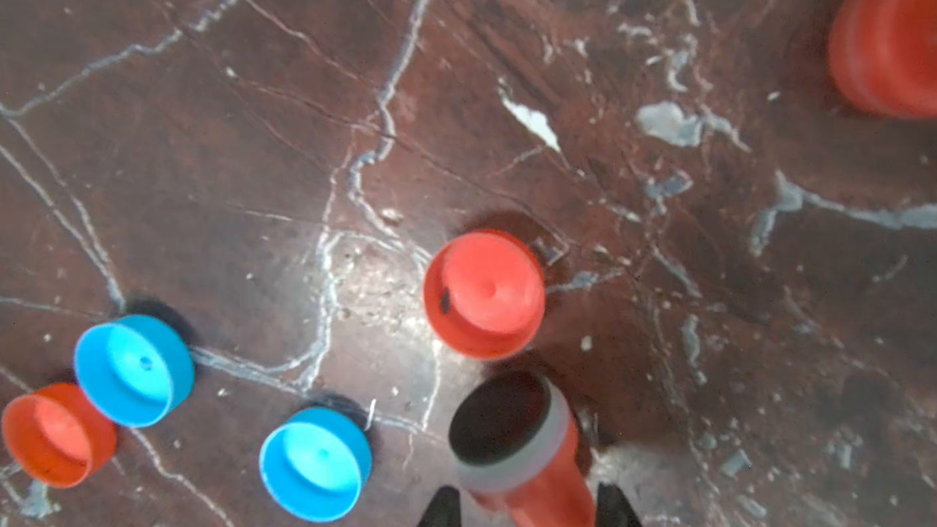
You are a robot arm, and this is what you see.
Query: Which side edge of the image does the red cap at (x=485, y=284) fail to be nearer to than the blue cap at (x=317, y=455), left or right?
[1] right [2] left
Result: 2
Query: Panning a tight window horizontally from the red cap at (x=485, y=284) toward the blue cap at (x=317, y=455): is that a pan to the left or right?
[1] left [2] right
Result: 1
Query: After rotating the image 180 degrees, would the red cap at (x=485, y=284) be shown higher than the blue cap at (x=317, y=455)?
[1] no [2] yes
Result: 1
